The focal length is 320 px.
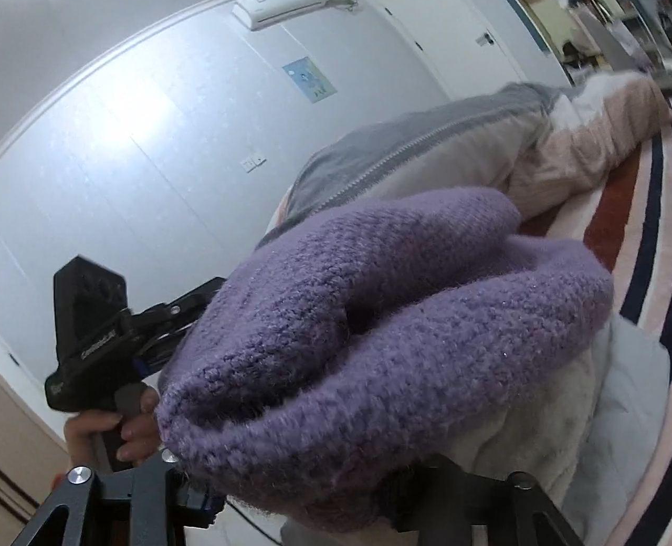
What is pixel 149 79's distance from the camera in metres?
1.84

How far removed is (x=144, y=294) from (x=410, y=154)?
81.37 inches

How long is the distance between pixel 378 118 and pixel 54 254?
9.204 feet

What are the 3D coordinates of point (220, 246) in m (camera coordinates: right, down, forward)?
(-0.789, -0.195, 2.123)

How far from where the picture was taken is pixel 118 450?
163mm

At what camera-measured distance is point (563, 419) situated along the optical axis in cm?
13.2

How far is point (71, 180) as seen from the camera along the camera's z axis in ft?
5.39

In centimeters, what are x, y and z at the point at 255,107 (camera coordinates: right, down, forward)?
(-57.1, -129.0, 219.5)

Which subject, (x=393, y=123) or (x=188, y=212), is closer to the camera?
(x=393, y=123)

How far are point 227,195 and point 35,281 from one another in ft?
5.10

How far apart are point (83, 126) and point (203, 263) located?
1457 mm

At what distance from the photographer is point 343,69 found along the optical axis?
2505 millimetres

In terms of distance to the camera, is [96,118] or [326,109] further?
[326,109]

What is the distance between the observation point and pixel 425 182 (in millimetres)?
397

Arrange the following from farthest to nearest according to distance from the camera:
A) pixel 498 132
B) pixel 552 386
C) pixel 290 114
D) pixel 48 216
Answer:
1. pixel 290 114
2. pixel 48 216
3. pixel 498 132
4. pixel 552 386

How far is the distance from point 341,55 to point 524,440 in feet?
10.37

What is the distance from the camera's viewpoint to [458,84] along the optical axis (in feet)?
9.22

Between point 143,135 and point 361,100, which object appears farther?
point 361,100

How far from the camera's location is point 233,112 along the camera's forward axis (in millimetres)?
2131

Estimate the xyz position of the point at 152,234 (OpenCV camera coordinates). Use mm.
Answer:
(-1227, -295, 1932)

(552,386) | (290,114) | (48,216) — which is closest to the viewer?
(552,386)

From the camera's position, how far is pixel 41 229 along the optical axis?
154.9cm

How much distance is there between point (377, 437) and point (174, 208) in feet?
7.46
